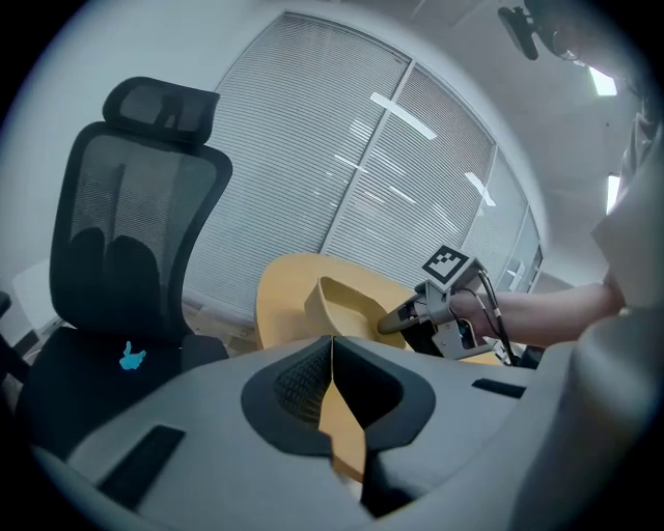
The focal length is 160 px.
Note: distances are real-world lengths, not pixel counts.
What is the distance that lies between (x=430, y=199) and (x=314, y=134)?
94.9 cm

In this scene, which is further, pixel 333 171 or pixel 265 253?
pixel 265 253

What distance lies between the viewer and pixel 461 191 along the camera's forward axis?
1.065 meters

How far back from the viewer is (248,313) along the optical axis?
3.648 ft

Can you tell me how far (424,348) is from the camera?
0.224 meters

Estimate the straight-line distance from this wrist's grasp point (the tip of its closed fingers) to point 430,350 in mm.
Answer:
208

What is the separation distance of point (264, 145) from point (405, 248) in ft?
3.976

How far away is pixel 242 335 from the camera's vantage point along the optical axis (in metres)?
0.992

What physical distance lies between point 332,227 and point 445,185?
1000 mm

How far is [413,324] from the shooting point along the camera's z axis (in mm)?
234

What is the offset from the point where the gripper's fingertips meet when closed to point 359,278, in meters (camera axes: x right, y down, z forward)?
(0.115, 0.014, 0.622)

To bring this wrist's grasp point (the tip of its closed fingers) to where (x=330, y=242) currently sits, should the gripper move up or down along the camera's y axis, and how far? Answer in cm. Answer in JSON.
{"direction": "up", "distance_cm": 20.3}

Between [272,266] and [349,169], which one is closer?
[272,266]

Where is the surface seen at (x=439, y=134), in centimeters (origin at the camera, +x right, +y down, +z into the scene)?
(84.2, -103.7, 88.5)

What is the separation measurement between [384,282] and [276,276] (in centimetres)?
65.2

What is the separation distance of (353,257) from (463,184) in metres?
1.194

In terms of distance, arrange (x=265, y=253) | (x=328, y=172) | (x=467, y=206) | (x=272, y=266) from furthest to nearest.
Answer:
1. (x=467, y=206)
2. (x=265, y=253)
3. (x=328, y=172)
4. (x=272, y=266)

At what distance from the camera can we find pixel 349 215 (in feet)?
3.293

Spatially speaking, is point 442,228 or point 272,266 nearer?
point 272,266

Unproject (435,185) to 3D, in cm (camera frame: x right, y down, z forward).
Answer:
(79.3, -61.9, 101.8)

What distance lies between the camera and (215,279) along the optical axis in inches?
39.02

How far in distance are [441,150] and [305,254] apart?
1325 millimetres

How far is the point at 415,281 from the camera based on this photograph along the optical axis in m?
1.255

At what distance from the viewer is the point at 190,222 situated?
319 millimetres

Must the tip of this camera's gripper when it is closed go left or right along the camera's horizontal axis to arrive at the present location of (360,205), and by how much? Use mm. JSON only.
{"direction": "right", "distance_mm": 172}

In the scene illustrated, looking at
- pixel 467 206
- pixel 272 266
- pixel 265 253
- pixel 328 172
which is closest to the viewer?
pixel 272 266

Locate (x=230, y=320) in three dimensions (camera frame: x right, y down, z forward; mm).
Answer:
(-797, 442, 1051)
